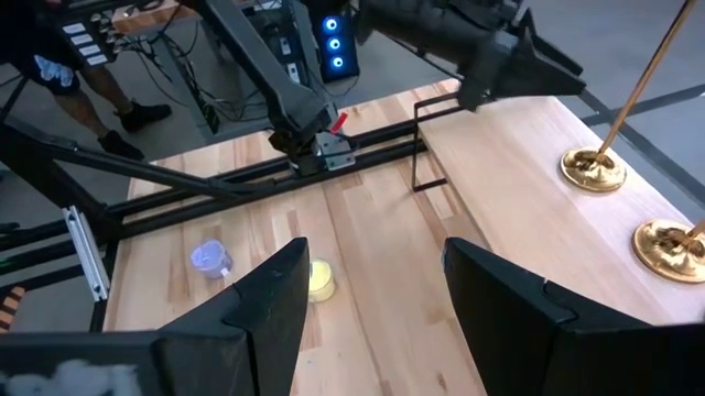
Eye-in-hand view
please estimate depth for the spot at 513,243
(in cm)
36.8 cm.
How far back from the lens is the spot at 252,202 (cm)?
64.4 cm.
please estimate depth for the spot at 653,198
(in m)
0.381 m.
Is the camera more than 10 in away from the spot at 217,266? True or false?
True.
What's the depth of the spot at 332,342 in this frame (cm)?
47.4 cm.
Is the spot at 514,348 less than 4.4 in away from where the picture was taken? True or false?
True.
